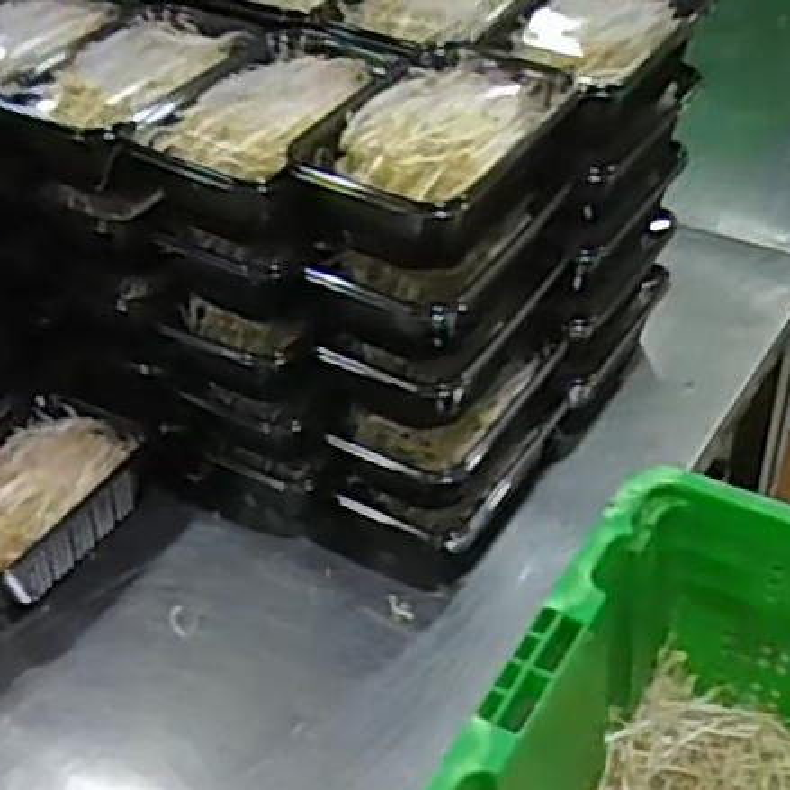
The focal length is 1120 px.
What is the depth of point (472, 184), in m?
0.676
